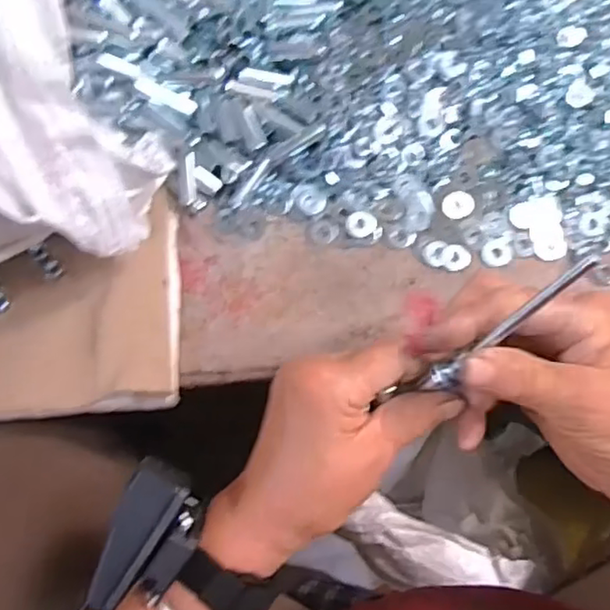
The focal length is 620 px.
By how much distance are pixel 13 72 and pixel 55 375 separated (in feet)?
0.601

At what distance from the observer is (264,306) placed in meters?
0.418

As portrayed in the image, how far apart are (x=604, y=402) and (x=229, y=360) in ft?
0.743

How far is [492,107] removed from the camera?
44.5 cm

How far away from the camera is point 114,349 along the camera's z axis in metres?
0.395

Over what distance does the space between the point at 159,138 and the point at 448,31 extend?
22.2 centimetres

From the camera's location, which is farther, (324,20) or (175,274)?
(324,20)

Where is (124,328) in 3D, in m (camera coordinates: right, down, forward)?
(-0.116, 0.015, 0.403)

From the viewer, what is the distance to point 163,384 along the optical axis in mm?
393

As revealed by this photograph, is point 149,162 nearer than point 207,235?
Yes

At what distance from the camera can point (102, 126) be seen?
418 millimetres

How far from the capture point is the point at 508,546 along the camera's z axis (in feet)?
1.893

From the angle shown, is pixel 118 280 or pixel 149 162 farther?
pixel 118 280

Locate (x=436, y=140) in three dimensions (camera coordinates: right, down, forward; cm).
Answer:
(9.5, -11.8, 45.0)

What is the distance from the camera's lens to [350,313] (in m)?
0.417

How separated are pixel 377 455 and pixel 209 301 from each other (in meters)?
0.168

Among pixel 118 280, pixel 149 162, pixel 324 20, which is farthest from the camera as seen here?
pixel 324 20

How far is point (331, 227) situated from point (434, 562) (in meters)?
0.286

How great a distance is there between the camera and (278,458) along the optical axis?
31.3cm

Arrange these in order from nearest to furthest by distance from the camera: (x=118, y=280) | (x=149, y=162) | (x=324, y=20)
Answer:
(x=149, y=162)
(x=118, y=280)
(x=324, y=20)

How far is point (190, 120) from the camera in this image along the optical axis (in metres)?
0.426

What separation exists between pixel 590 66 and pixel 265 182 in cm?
24.2

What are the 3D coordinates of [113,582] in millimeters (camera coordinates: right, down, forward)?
(-92, 133, 300)
